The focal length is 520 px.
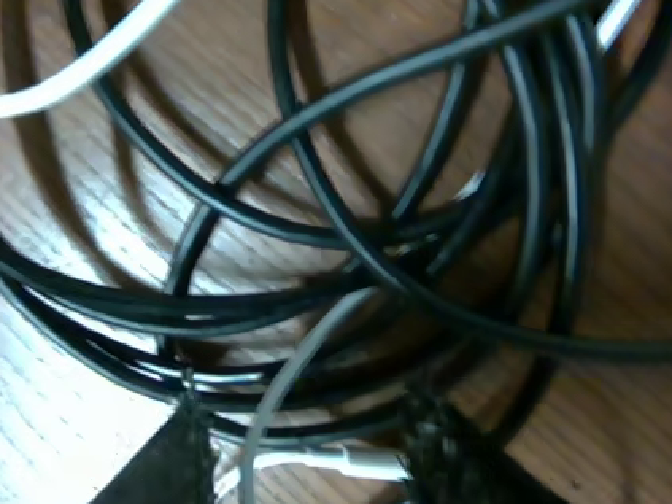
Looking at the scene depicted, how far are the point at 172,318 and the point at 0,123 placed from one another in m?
0.066

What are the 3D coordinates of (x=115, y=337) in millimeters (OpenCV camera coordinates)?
(-55, 21, 124)

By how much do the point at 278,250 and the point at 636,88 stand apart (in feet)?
0.261

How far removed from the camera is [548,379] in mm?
115

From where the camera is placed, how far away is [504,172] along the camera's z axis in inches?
4.20

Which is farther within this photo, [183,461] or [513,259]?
[513,259]

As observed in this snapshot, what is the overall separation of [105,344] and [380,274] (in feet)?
0.225

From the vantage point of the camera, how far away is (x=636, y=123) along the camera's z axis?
0.358 feet

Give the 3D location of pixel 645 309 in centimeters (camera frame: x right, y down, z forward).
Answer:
(6.5, 1.2, 11.5)

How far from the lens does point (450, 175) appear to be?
11.4 centimetres

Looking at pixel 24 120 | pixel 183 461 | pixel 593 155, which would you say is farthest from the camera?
pixel 24 120

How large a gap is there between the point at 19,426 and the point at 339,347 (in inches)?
3.67

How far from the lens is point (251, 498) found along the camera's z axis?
126 mm

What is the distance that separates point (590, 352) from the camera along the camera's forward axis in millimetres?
101

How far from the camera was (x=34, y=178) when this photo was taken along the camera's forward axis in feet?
0.401

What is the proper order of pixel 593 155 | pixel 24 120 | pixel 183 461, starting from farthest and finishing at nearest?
pixel 24 120 > pixel 593 155 > pixel 183 461

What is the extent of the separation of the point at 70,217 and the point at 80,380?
43mm

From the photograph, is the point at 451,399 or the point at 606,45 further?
the point at 451,399

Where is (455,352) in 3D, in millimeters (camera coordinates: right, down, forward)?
(26, 22, 118)

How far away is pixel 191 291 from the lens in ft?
0.404

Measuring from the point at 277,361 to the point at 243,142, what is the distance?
0.168ft

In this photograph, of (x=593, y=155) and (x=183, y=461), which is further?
(x=593, y=155)

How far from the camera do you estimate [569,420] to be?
0.394 feet
